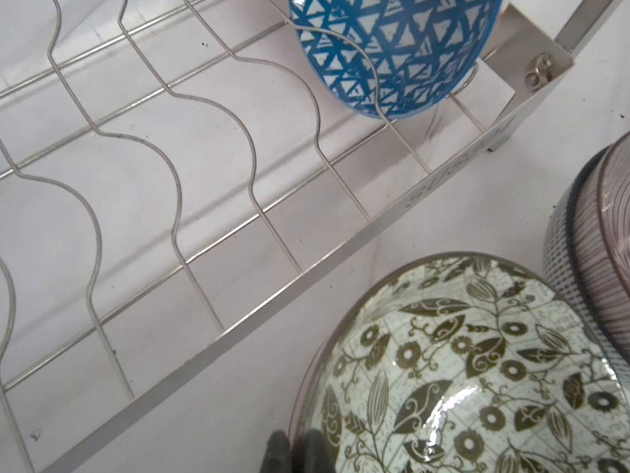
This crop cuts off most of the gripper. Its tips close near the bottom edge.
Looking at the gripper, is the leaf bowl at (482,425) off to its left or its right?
right

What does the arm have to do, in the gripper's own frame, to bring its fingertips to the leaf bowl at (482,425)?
right 0.073 metres, down 0.039 metres, forward 0.039 metres

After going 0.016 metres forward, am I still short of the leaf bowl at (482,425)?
yes

